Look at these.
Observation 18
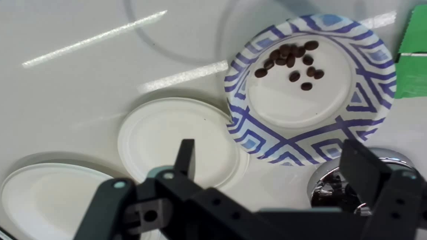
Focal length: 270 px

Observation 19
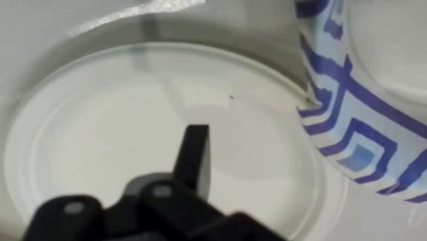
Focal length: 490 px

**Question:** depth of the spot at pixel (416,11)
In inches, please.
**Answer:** 6.8 inches

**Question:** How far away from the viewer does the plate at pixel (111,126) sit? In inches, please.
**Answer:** 8.3 inches

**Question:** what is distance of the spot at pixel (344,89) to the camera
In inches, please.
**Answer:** 7.0 inches

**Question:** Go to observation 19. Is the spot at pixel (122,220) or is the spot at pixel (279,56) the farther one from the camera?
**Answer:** the spot at pixel (279,56)

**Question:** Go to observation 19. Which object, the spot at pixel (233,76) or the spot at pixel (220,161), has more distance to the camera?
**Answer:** the spot at pixel (220,161)

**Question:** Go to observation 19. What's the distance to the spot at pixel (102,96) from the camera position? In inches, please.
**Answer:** 7.9 inches

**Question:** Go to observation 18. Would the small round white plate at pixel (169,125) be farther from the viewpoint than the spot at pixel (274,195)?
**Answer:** no

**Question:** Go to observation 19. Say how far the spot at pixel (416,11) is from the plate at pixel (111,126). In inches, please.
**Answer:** 5.1 inches

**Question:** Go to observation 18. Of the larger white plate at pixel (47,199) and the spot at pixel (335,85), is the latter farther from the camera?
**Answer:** no

